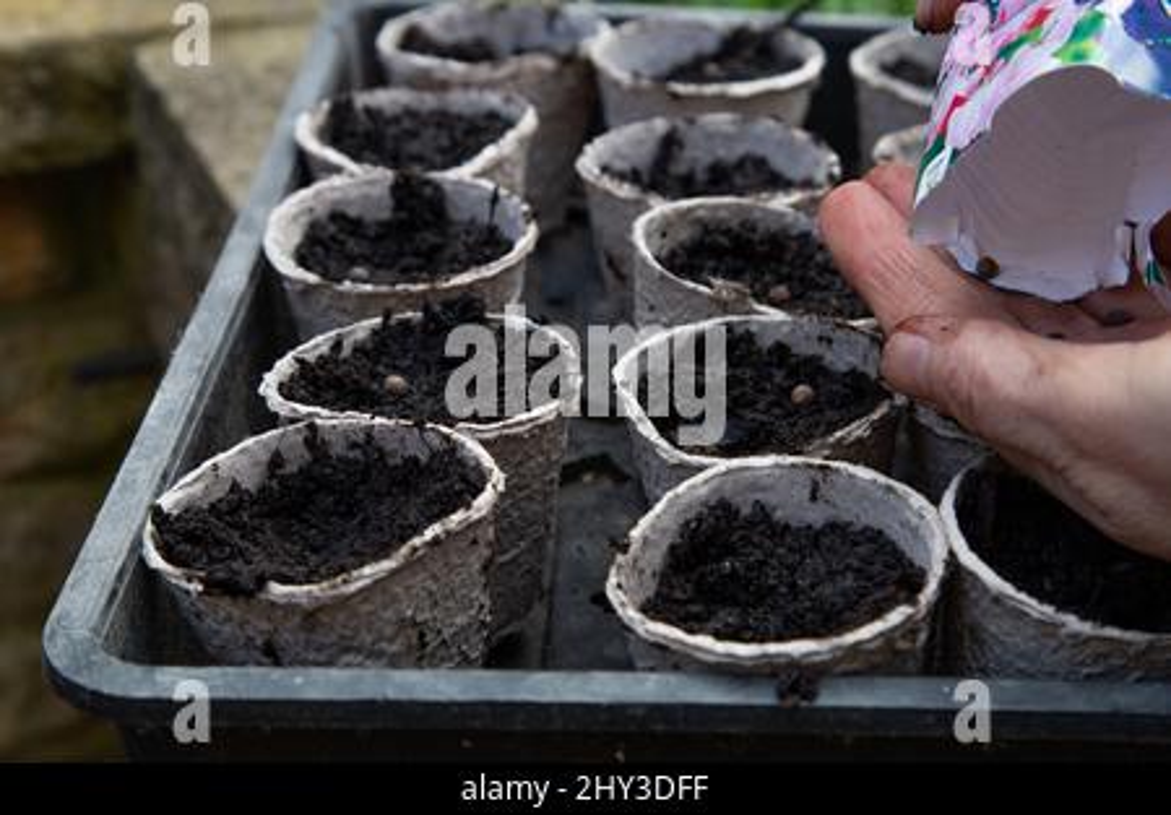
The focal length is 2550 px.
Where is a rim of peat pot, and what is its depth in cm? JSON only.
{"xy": [344, 579], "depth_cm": 51.0}
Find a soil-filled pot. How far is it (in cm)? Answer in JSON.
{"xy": [334, 548], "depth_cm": 53.6}
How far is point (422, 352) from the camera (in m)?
0.60
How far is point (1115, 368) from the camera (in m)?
0.49
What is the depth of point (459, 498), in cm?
53.7
